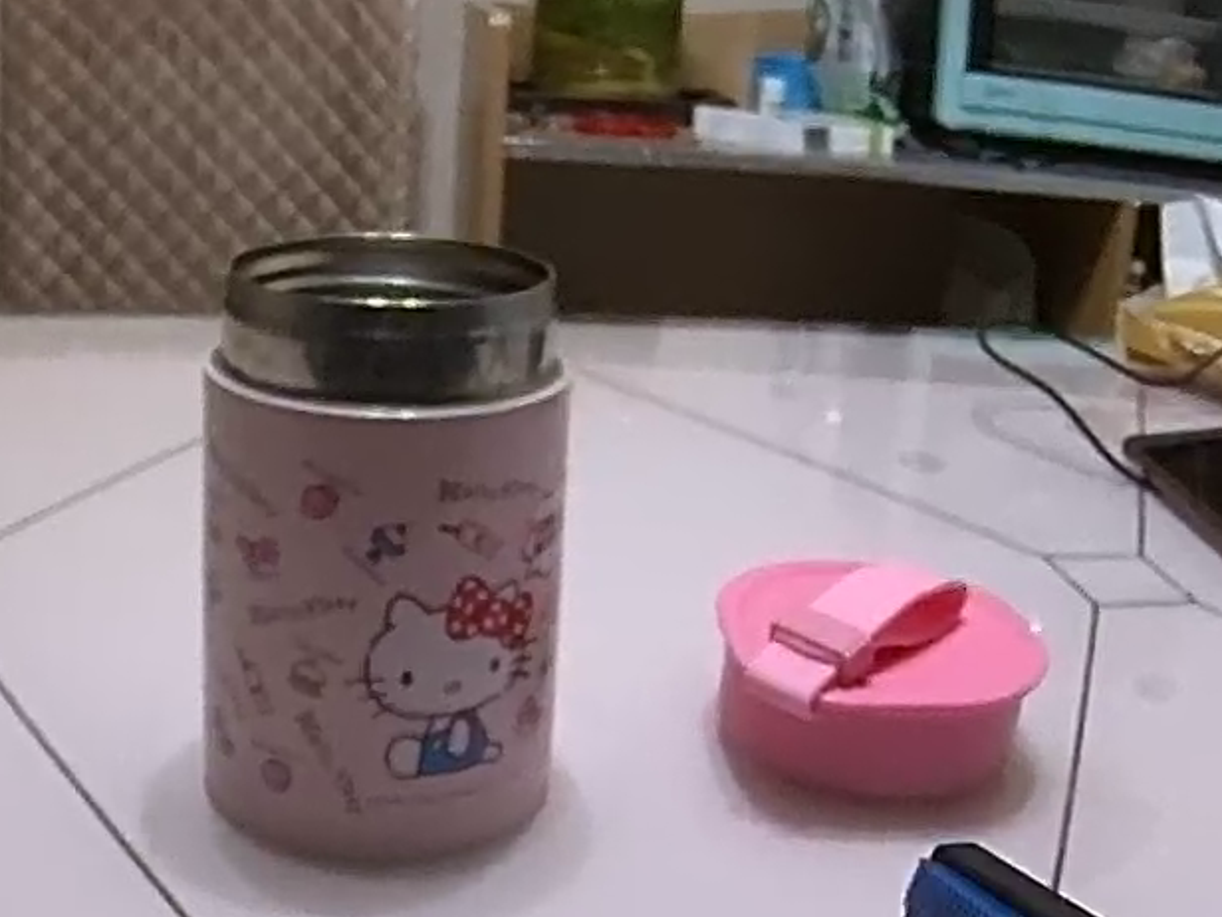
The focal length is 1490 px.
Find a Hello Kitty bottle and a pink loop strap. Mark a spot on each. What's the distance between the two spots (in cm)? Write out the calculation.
Hello Kitty bottle: pixel (385, 395), depth: about 29.9 cm
Pink loop strap: pixel (881, 610), depth: about 35.8 cm
Gap across the image: about 13.0 cm
Depth gap = 35.8 - 29.9 = 5.9 cm
Total distance = sqrt(gap across the image^2 + depth gap^2) = sqrt(13.0^2 + 5.9^2) = 14.3 cm
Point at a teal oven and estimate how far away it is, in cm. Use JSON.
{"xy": [1135, 2], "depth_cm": 122.5}
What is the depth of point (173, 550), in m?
0.50
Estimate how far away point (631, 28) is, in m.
1.33
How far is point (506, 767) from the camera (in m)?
0.33
